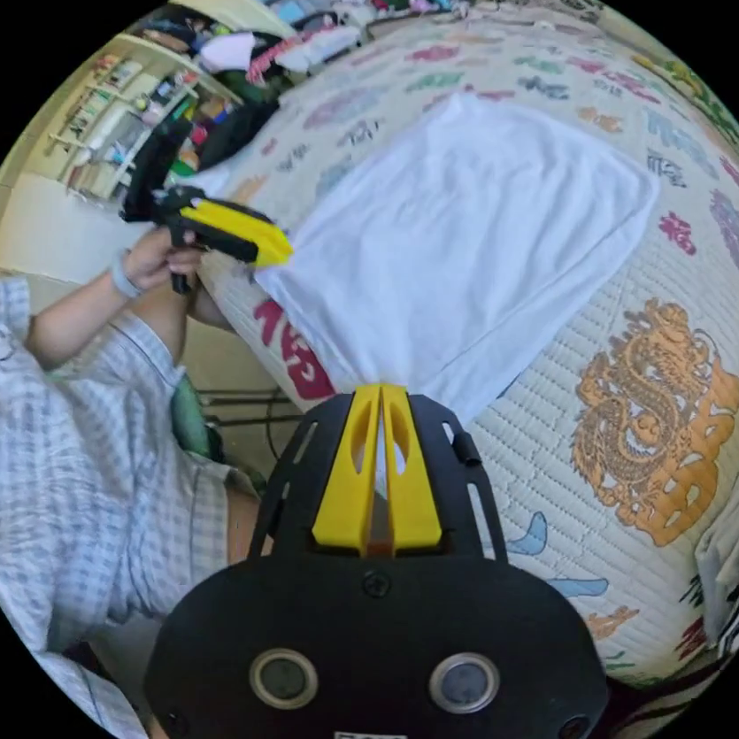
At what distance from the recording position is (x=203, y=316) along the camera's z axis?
1.566 ft

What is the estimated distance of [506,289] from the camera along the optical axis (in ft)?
0.47

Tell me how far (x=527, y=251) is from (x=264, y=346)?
0.26 m

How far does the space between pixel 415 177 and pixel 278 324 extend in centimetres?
19.3

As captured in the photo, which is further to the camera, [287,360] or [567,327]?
[287,360]

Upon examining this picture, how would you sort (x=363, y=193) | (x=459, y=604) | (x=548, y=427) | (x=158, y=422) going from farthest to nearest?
(x=158, y=422) → (x=363, y=193) → (x=548, y=427) → (x=459, y=604)

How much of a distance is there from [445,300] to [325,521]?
5.89 inches

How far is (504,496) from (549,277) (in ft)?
0.47

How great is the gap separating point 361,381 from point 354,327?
4.0cm

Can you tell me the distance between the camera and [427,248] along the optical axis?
17.3 centimetres

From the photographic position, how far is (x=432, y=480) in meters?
0.07

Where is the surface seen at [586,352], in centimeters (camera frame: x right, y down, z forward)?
(13.2, -1.3, 11.7)

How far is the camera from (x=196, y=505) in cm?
19.8

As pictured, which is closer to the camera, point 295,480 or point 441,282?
point 295,480

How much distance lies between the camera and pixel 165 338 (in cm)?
33.8

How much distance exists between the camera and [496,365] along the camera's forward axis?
0.14 m

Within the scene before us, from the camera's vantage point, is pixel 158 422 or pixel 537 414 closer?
pixel 537 414

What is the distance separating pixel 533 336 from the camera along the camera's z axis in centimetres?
13.3

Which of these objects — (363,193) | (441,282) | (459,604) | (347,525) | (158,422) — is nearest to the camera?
(459,604)

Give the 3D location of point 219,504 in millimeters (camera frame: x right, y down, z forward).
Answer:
(-164, 141, 216)

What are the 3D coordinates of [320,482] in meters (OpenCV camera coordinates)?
(-0.015, 0.034, 0.070)

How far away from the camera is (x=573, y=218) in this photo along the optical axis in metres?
0.13

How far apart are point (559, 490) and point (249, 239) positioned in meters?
0.32
